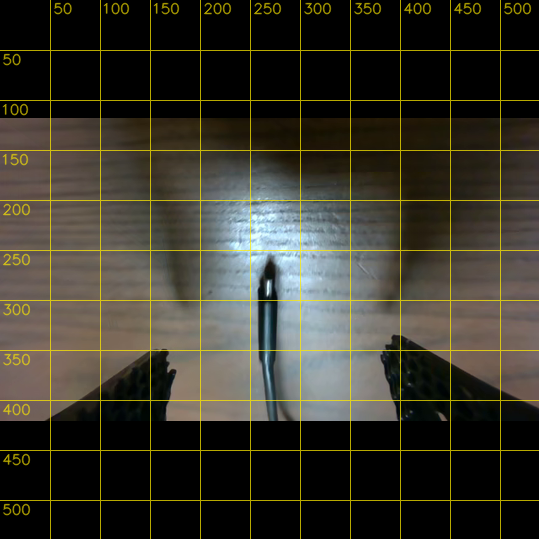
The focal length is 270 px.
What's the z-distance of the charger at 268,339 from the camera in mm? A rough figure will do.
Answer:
About 113 millimetres
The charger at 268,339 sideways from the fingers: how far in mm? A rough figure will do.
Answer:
1 millimetre right
